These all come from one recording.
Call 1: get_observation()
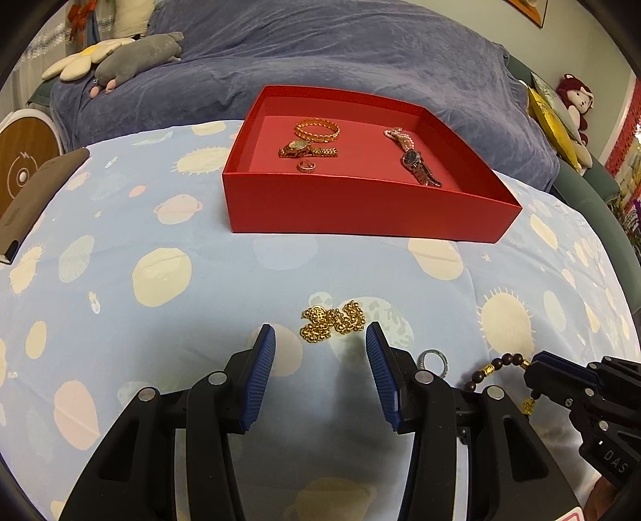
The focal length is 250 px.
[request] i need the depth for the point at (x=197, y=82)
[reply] ~51.5 centimetres
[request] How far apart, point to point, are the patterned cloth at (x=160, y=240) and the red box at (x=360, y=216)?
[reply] ~14.5 centimetres
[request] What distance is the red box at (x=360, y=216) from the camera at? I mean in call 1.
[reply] ~16.3 centimetres
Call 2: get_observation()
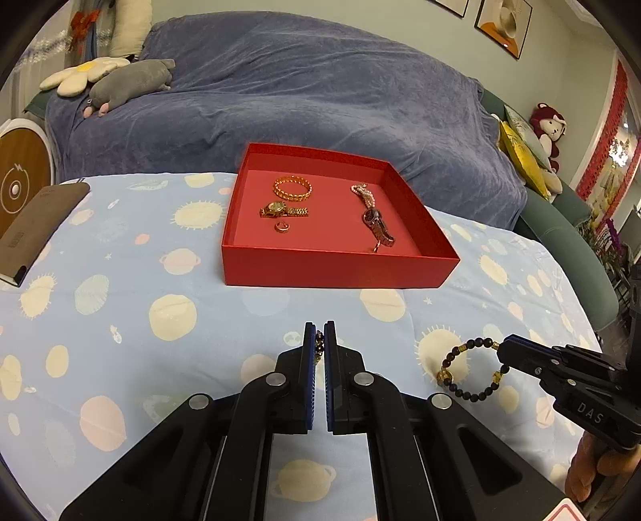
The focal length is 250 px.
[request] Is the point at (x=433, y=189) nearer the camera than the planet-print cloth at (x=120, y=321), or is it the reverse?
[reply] the planet-print cloth at (x=120, y=321)
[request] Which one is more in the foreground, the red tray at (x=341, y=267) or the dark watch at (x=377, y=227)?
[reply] the red tray
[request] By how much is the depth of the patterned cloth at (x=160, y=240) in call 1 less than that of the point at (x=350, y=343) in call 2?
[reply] 5.4 centimetres
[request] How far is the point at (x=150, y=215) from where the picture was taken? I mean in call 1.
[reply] ~16.4 centimetres
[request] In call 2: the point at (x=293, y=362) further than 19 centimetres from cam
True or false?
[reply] false
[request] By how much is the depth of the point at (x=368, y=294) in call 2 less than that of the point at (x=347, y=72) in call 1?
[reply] 33.6 centimetres
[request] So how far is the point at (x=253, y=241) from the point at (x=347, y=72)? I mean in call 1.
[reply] ~73.2 centimetres
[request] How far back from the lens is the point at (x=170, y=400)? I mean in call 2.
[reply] ~13.6 centimetres
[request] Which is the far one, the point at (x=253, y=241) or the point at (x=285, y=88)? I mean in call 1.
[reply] the point at (x=285, y=88)
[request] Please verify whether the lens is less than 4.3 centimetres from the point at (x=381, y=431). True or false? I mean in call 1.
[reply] false
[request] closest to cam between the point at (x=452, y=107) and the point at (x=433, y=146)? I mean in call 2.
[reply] the point at (x=433, y=146)
